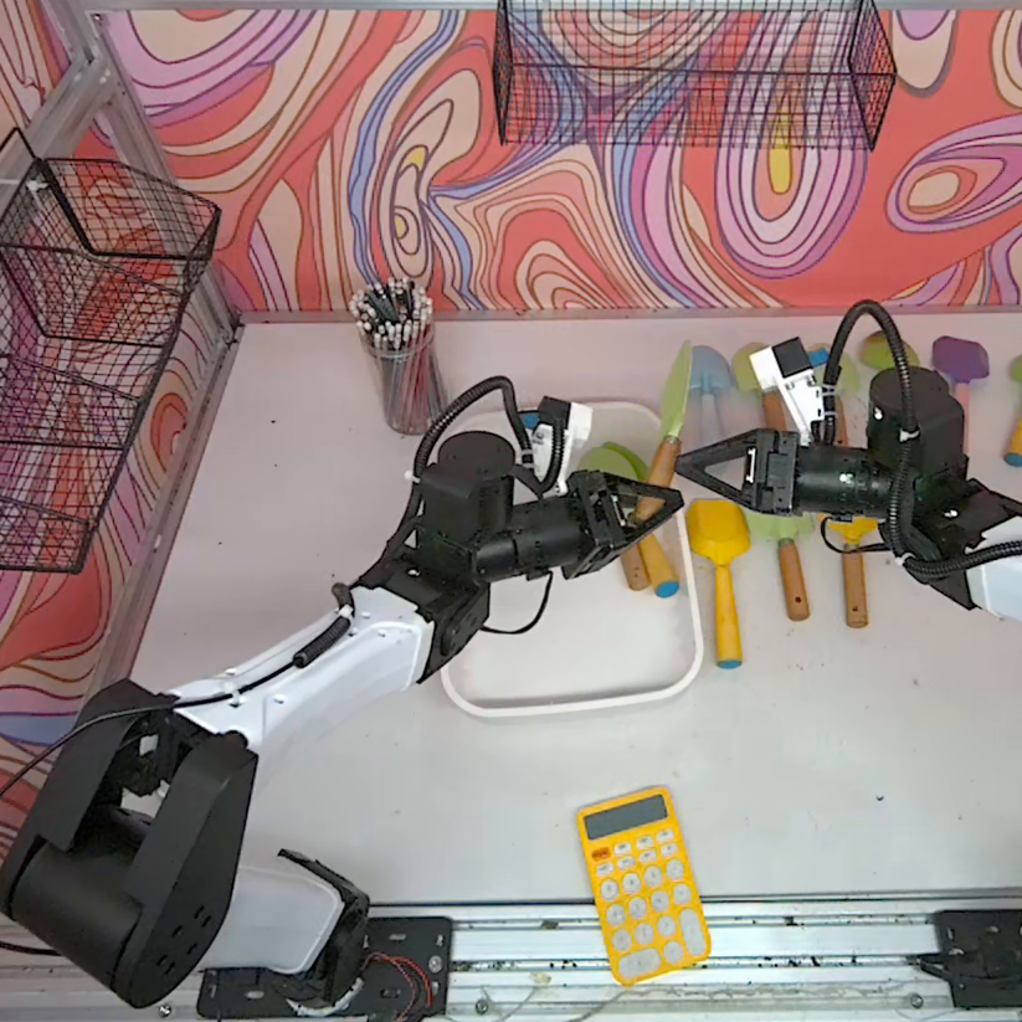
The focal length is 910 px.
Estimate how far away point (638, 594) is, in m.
0.942
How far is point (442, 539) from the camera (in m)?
0.658
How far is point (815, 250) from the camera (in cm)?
119.1
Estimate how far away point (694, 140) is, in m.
1.089
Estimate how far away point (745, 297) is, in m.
1.256
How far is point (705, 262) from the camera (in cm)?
120.9
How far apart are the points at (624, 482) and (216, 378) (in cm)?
72.3
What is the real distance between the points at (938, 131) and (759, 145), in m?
0.206
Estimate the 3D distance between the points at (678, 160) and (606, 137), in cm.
9.2
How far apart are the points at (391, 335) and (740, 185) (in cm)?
46.4
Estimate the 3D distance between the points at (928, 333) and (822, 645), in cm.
48.4
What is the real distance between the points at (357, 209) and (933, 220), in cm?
72.6
